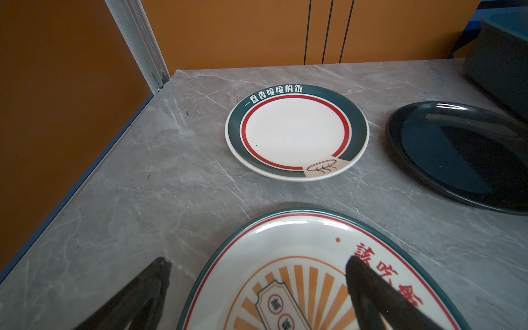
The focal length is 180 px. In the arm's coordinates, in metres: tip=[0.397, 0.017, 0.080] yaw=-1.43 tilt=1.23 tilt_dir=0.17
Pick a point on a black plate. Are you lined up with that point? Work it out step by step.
Black plate: pixel (462, 147)
Where the gripper would land if lowered vertically: (261, 295)
Offset right in the picture ≈ 0.235 m
Offset up in the picture ≈ 0.128 m
Picture right, in the arm's axes = (cos(yaw), sin(yaw)) = (cos(-1.43), sin(-1.43)) = (0.140, -0.990)
Picture up, in the arm's axes = (-sin(yaw), cos(yaw)) = (0.990, 0.140)
Move = offset right * picture right + offset up * picture up = 0.235 * (0.140, -0.990) + 0.128 * (0.990, 0.140) = (0.160, -0.215) m
Target = tip + move = (0.397, 0.017) + (0.160, -0.215) = (0.557, -0.198) m
Distance to move = sqrt(0.160^2 + (-0.215)^2) = 0.268 m
Lined up (within 0.02 m)? 0.268 >= 0.02, so no
